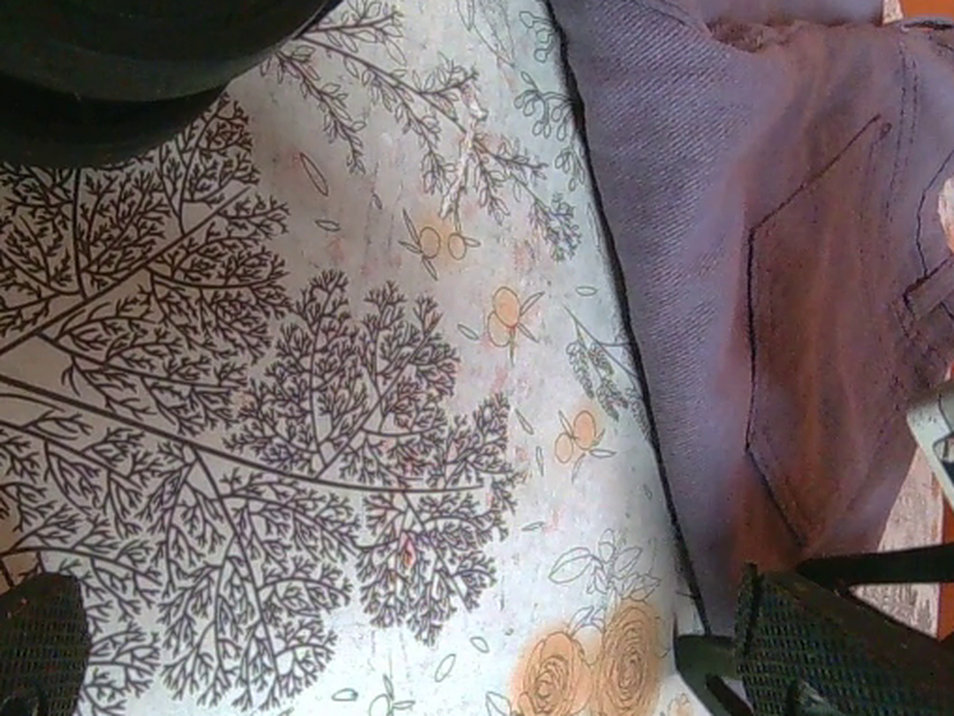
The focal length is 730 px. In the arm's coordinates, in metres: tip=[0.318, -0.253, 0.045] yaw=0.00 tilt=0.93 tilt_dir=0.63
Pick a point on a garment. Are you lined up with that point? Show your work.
Garment: pixel (724, 218)
Where the gripper would land, going straight down: (232, 557)
Error right in the picture ≈ 0.137 m
Error up in the picture ≈ 0.074 m
Picture right, in the arm's axes = (cos(yaw), sin(yaw)) = (cos(0.00), sin(0.00)) = (1.000, 0.000)
Picture up, in the arm's axes = (-sin(yaw), cos(yaw)) = (0.000, 1.000)
Move = error right × picture right + error up × picture up = 0.137 × (1.000, 0.000) + 0.074 × (0.000, 1.000) = (0.137, 0.074) m
Target = tip + move = (0.318, -0.253) + (0.137, 0.074) = (0.455, -0.179) m
Length of the move = √(0.137² + 0.074²) = 0.156 m
Lined up (within 0.02 m)? 0.156 ≥ 0.02, so no
